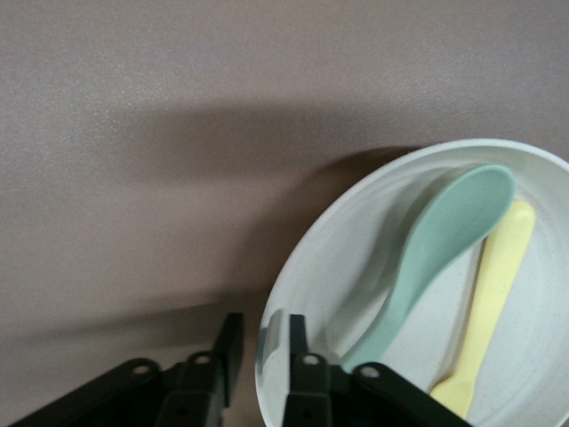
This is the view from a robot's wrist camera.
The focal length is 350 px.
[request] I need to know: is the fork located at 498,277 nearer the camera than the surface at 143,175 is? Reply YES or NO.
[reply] NO
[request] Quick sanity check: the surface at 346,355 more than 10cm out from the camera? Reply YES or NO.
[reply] YES
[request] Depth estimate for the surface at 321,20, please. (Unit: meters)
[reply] Around 0.145m.
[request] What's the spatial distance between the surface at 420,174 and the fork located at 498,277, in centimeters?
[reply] About 7.5cm, straight-line.
